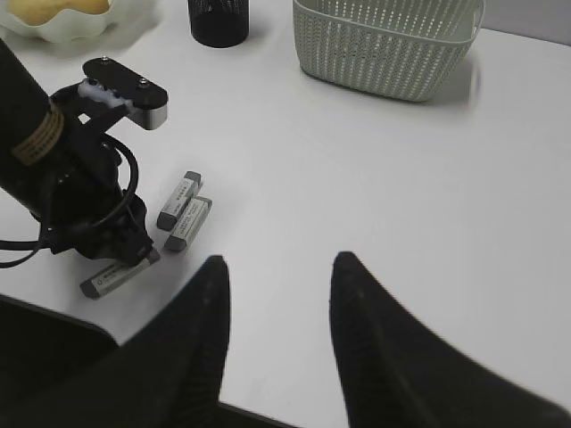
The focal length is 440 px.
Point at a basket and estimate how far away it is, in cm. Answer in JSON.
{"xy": [387, 48], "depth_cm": 44.0}
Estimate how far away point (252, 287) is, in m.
0.35
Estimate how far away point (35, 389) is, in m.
0.29
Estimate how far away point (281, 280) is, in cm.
35.1
